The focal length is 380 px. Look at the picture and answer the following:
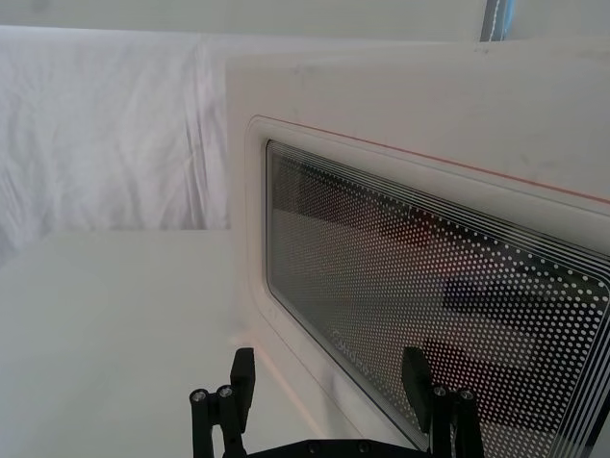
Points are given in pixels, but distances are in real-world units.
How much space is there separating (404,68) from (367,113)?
0.089 ft

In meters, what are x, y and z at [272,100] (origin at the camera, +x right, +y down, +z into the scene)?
(-0.021, -0.082, 0.244)

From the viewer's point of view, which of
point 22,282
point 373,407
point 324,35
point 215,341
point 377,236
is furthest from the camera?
point 324,35

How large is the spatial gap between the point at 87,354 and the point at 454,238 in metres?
0.348

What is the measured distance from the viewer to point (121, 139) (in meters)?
0.635

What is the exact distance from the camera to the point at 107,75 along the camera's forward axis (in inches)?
23.70

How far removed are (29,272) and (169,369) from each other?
28.1 centimetres

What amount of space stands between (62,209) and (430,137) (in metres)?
0.705

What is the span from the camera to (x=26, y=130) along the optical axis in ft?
2.026

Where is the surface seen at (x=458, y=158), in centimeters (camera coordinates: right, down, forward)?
(5.7, -2.6, 14.0)

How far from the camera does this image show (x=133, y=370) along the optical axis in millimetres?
337

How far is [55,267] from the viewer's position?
0.497 meters

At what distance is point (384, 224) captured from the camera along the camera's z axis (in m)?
0.187

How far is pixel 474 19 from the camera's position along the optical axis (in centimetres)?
85.9

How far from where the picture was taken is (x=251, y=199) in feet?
1.007

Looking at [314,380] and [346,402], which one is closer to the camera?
[346,402]

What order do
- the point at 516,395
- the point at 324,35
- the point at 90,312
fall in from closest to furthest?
the point at 516,395 → the point at 90,312 → the point at 324,35

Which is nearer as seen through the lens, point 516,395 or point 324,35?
point 516,395

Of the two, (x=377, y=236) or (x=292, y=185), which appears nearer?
(x=377, y=236)

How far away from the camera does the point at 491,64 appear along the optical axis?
126mm

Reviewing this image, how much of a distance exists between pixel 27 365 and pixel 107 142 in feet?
1.333

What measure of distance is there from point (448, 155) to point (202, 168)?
0.573 m

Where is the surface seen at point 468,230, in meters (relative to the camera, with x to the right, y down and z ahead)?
(0.068, 0.001, 0.159)
